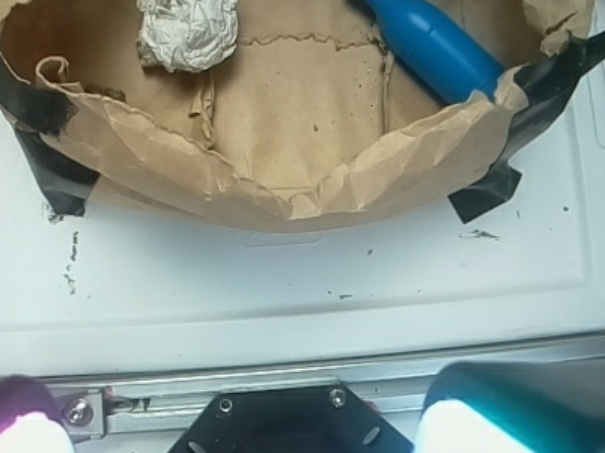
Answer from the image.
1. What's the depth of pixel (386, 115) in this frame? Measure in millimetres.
I'd say 291 mm.
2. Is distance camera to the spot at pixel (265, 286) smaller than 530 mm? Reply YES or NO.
YES
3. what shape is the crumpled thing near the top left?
it's a rough, uneven lump.
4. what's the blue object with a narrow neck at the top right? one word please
bottle
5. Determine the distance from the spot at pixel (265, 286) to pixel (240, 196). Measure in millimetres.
Around 127 mm, point to point.
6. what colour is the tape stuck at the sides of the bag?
the tape is black.
